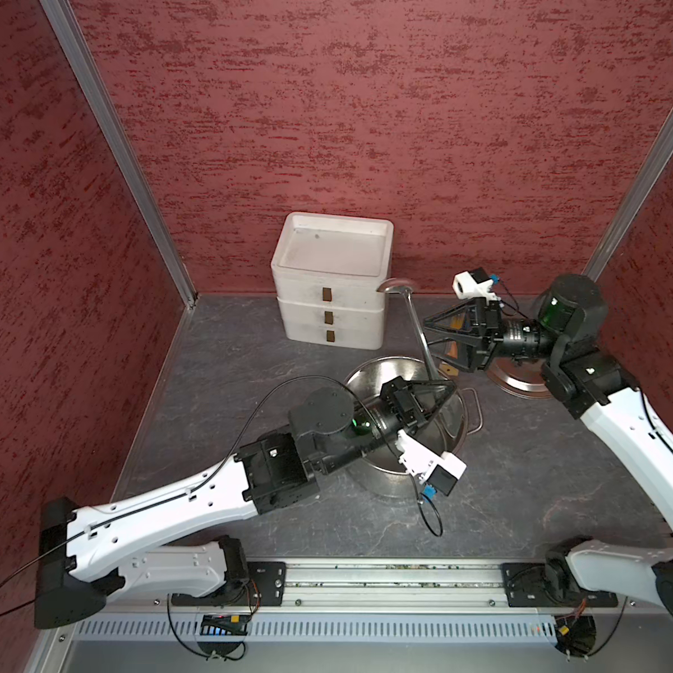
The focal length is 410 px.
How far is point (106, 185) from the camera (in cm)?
88.3
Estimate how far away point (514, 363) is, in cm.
56.4
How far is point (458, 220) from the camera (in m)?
1.06
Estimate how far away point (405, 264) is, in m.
1.18
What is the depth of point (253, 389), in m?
1.03
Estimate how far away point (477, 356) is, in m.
0.56
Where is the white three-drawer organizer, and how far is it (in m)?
(329, 272), 0.943 m
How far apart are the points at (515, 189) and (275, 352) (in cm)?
74.2
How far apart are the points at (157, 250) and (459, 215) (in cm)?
81.1
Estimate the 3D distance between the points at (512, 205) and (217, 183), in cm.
73.5
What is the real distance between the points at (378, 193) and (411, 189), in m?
0.08
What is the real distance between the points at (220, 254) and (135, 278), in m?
0.24
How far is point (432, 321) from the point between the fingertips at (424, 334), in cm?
3.7
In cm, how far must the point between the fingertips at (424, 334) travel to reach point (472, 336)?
8.0
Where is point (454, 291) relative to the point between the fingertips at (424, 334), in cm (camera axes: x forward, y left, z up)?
5.4, -5.5, 6.7
